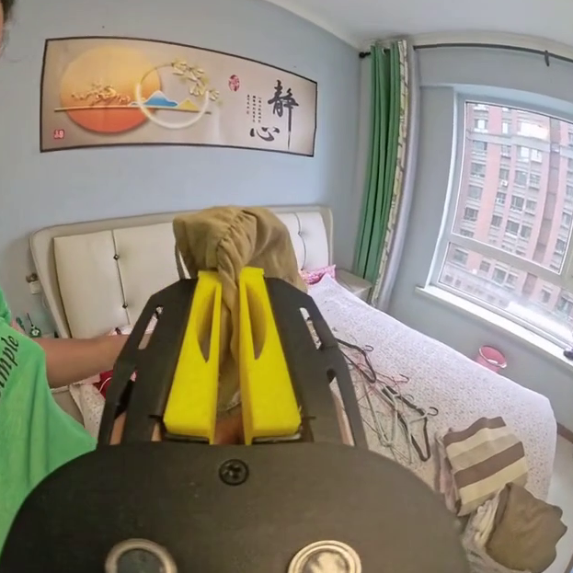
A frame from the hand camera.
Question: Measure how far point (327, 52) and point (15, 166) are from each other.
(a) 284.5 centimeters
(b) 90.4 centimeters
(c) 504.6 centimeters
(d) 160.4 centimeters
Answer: a

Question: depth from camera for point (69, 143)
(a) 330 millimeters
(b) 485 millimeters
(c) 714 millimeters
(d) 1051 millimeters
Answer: d

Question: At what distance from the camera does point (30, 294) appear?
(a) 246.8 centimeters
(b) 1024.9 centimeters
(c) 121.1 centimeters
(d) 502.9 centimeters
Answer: c

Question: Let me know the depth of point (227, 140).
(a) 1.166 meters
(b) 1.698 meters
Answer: b

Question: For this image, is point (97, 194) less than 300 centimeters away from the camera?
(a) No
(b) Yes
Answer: b

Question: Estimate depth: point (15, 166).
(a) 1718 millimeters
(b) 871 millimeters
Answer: b

